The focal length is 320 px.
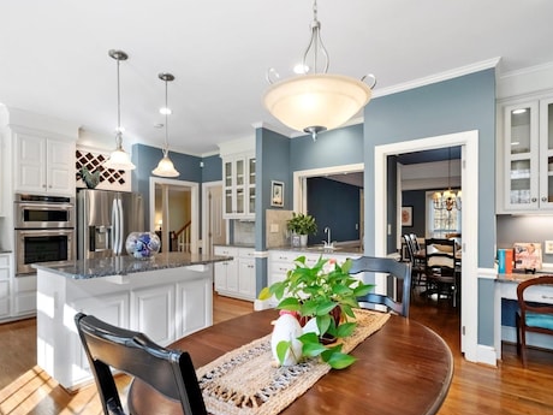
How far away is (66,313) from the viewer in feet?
7.39

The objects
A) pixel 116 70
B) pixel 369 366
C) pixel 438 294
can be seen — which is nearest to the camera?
pixel 369 366

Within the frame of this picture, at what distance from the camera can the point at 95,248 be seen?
4.50 metres

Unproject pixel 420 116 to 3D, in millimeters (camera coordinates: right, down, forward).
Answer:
(1406, -881, 3255)

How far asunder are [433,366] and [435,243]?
13.3 feet

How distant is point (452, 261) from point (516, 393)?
2365 millimetres

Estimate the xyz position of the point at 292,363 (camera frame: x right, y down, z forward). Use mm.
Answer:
(55, 553, 1086)

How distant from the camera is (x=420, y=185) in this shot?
864cm

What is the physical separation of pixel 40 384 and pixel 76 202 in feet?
9.36

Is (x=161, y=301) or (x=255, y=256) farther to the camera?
(x=255, y=256)

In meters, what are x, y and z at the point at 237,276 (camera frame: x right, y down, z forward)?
(-0.65, 1.15, 5.15)

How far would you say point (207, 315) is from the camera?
10.5ft

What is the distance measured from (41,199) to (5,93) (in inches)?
52.8

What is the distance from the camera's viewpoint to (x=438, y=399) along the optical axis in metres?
0.89

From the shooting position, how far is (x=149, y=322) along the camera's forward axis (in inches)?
108

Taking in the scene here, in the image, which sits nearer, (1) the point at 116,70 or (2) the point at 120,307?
(2) the point at 120,307

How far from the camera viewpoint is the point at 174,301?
2953 millimetres

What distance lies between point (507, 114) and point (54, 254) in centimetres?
557

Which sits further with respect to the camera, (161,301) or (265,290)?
(161,301)

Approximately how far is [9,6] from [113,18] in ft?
2.10

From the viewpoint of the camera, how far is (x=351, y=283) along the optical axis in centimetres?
134

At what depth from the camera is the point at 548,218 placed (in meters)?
3.12

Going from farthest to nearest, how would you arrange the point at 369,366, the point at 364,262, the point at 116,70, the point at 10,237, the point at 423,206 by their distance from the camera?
the point at 423,206
the point at 10,237
the point at 116,70
the point at 364,262
the point at 369,366
